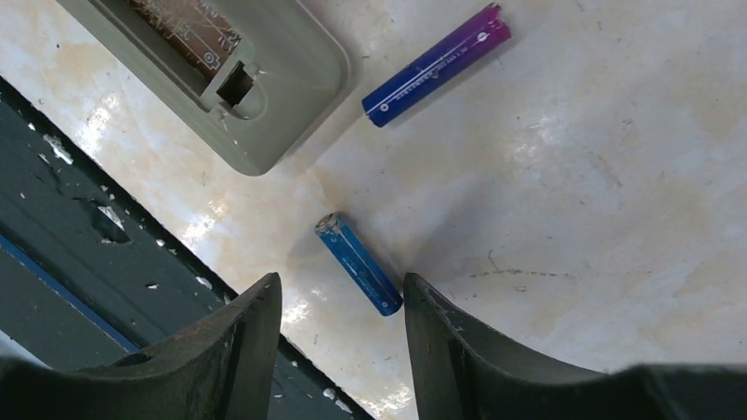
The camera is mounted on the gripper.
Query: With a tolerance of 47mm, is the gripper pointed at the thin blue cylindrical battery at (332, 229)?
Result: Yes
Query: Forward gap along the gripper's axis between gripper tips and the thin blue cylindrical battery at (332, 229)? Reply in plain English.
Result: Close to 7mm.
